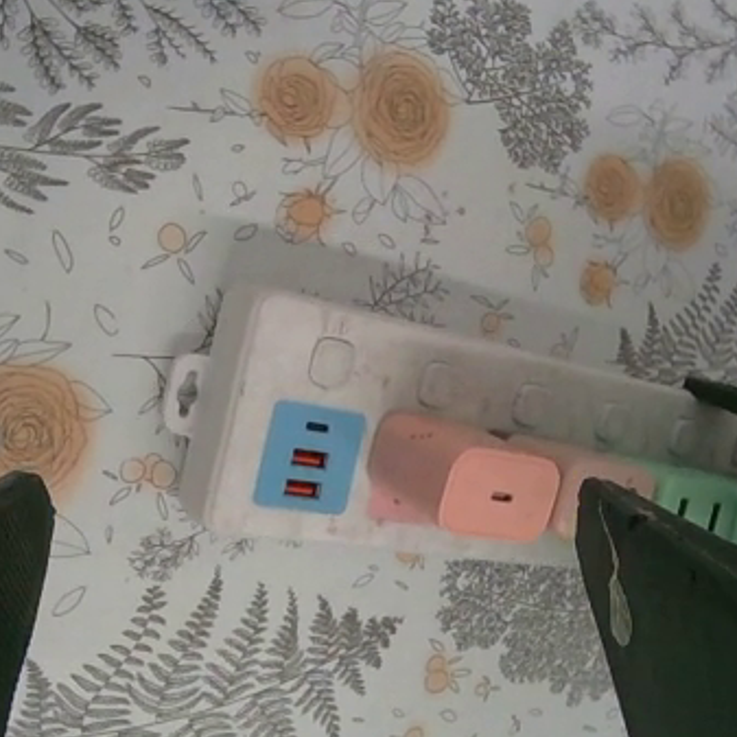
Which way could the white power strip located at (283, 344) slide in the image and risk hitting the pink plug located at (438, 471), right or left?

right

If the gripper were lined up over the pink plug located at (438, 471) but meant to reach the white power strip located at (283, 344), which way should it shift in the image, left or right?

left

